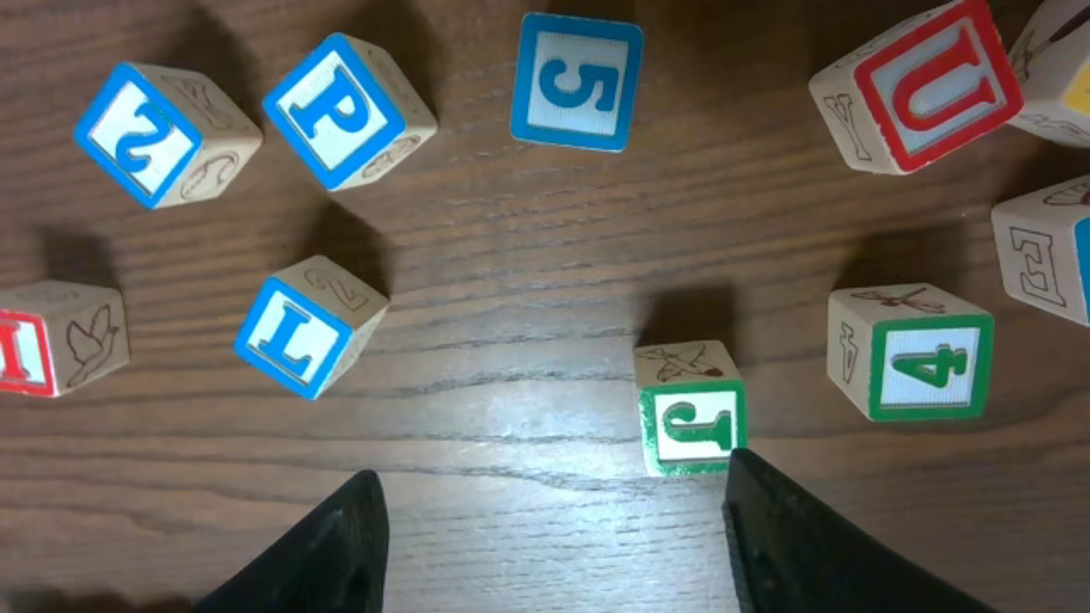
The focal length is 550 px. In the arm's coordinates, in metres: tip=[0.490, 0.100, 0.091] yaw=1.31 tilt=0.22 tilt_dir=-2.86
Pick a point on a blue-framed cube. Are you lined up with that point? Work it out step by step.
Blue-framed cube: pixel (138, 137)
Spot straight below the gripper: (572, 338)
Offset right in the image ≈ -0.121 m
Offset up in the image ≈ 0.064 m
Image right, in the arm's axes = (cos(yaw), sin(yaw)) = (cos(1.31), sin(1.31)) = (0.258, 0.966)
Image up, in the arm's axes = (-sin(yaw), cos(yaw)) = (-0.966, 0.258)
Move = offset right × image right + offset up × image up = -0.121 × (0.258, 0.966) + 0.064 × (-0.966, 0.258) = (-0.093, -0.100) m
New position = tip + move = (0.490, 0.100) + (-0.093, -0.100) = (0.397, 0.000) m
Length of the move = √((-0.093)² + (-0.100)²) = 0.137 m
Lined up (within 0.02 m)? 0.137 ≥ 0.02, so no
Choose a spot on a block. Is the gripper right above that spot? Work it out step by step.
Block: pixel (581, 53)
Spot straight below the gripper: (572, 338)
Offset right in the image ≈ 0.003 m
Offset up in the image ≈ 0.083 m
Image right, in the arm's axes = (cos(yaw), sin(yaw)) = (cos(1.31), sin(1.31)) = (0.258, 0.966)
Image up, in the arm's axes = (-sin(yaw), cos(yaw)) = (-0.966, 0.258)
Move = offset right × image right + offset up × image up = 0.003 × (0.258, 0.966) + 0.083 × (-0.966, 0.258) = (-0.079, 0.024) m
New position = tip + move = (0.490, 0.100) + (-0.079, 0.024) = (0.411, 0.124) m
Length of the move = √((-0.079)² + 0.024²) = 0.083 m
Lined up (within 0.02 m)? 0.083 ≥ 0.02, so no
